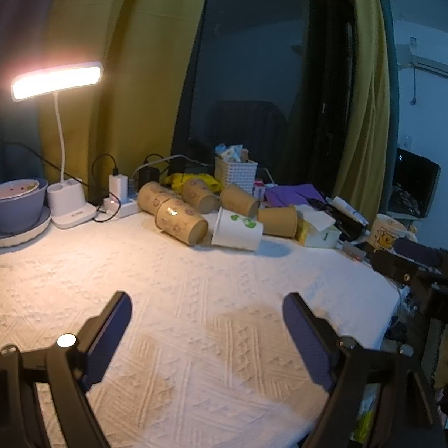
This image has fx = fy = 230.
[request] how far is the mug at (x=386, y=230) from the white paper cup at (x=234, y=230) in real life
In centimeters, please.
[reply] 39.0 cm
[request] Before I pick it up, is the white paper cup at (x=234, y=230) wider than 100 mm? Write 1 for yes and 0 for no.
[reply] 0
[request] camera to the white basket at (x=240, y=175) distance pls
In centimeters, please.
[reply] 62.4 cm
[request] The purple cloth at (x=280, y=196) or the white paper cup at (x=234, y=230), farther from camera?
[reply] the purple cloth
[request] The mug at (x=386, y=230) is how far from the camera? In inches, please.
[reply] 16.5 in
